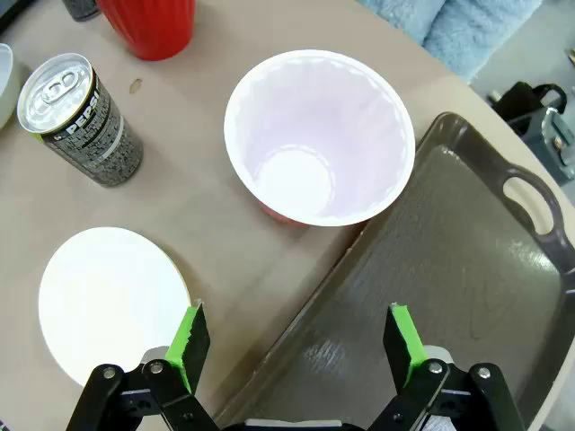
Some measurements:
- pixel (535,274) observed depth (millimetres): 275
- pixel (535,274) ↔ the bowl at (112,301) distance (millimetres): 384
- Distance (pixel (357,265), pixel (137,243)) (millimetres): 161
